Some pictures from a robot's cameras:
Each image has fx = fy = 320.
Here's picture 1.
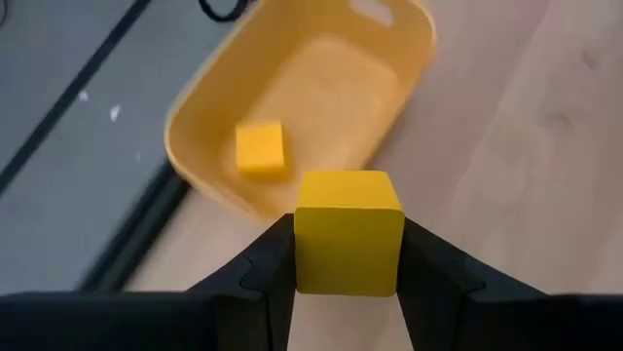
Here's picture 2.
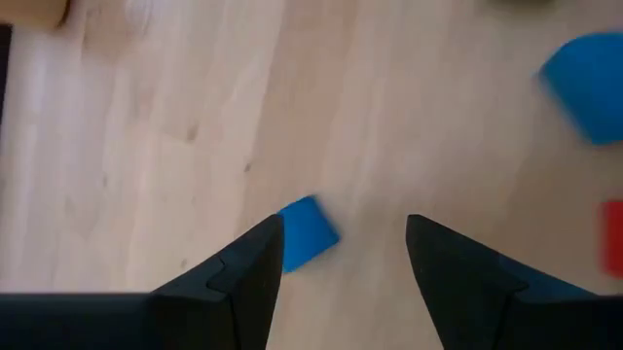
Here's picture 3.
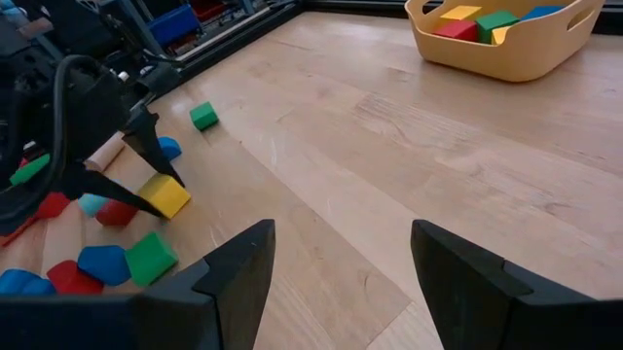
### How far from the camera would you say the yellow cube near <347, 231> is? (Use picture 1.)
The distance from the camera to the yellow cube near <347, 231> is 85 millimeters.

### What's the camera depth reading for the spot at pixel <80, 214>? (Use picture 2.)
The estimated depth of the spot at pixel <80, 214> from the camera is 261 millimeters.

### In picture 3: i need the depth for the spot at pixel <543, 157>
Looking through the camera, the spot at pixel <543, 157> is about 213 millimeters away.

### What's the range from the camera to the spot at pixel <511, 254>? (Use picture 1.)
Along the camera's viewing axis, the spot at pixel <511, 254> is 192 millimeters out.

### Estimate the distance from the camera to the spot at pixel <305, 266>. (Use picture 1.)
The estimated depth of the spot at pixel <305, 266> from the camera is 89 millimeters.

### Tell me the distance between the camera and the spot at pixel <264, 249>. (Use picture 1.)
The distance from the camera to the spot at pixel <264, 249> is 78 millimeters.

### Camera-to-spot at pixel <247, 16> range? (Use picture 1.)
From where the picture was taken, the spot at pixel <247, 16> is about 179 millimeters away.

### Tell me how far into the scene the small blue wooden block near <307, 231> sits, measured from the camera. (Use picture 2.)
In camera coordinates, the small blue wooden block near <307, 231> has a depth of 161 millimeters.

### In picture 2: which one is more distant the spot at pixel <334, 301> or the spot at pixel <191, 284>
Comparing the spot at pixel <334, 301> with the spot at pixel <191, 284>, the object at greater depth is the spot at pixel <334, 301>.

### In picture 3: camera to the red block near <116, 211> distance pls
The distance between the lens and the red block near <116, 211> is 317 millimeters.

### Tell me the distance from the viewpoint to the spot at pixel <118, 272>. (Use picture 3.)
The distance from the camera to the spot at pixel <118, 272> is 256 millimeters.

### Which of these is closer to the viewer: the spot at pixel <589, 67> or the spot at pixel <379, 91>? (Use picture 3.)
Of the two, the spot at pixel <589, 67> and the spot at pixel <379, 91>, the one nearest the camera is the spot at pixel <589, 67>.

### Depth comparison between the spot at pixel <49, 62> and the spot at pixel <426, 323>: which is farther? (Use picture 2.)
Comparing the spot at pixel <426, 323> and the spot at pixel <49, 62>, the more distant object is the spot at pixel <49, 62>.

